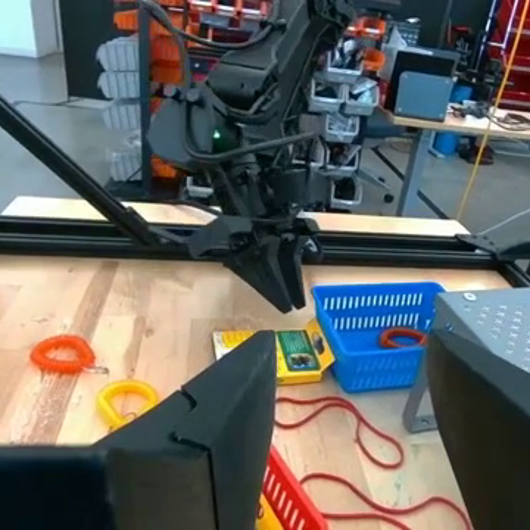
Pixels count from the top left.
Question: If the blue basket seen at (358, 309) were pushed to the right in the image, would it end up nearer the photo's centre?
Answer: No

Question: Would the blue basket seen at (358, 309) be in the half of this photo touching the neighbouring image if the neighbour went on the right?
Answer: Yes

